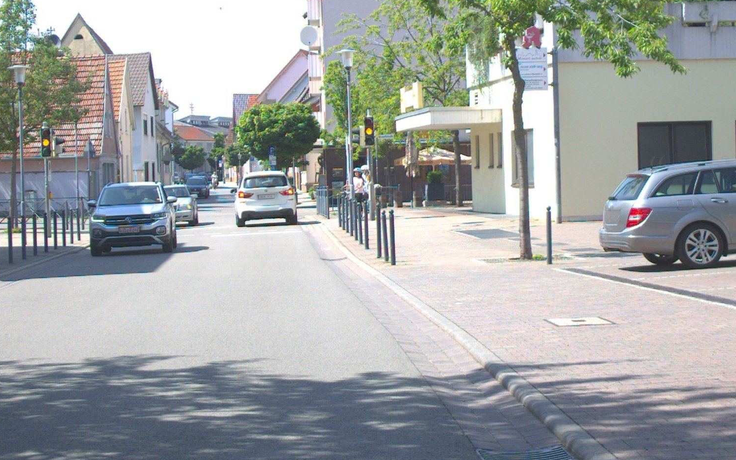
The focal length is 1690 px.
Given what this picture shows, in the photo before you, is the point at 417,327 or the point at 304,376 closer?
the point at 304,376

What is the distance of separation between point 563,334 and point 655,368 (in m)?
2.45

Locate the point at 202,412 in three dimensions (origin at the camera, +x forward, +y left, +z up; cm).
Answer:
(1048, 103, -112)

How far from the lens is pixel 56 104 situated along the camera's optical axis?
173ft

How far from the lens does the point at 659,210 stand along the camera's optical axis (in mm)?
22948

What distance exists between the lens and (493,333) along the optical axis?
14.6m

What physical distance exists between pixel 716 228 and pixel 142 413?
13979 mm

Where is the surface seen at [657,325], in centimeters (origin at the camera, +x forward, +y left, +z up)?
(1495, -255, -83)

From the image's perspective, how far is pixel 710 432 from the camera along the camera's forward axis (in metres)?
9.42

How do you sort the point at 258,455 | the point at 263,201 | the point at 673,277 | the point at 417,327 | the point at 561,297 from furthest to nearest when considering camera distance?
the point at 263,201
the point at 673,277
the point at 561,297
the point at 417,327
the point at 258,455

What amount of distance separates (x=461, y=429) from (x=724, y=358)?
325 cm

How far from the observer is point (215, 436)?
31.4ft

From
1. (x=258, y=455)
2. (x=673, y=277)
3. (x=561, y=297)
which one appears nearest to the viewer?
(x=258, y=455)

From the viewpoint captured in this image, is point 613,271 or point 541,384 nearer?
point 541,384

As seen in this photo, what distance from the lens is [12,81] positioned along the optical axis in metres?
52.6

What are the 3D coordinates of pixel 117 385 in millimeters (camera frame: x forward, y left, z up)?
(11663, 1731, -1064)

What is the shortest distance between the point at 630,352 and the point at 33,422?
16.6 ft

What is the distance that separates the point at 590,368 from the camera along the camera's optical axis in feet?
40.4

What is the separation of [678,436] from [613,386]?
181 centimetres

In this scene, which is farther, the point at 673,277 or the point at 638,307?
the point at 673,277

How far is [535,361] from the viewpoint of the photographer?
12638 millimetres

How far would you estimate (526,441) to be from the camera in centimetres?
970

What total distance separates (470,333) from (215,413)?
189 inches
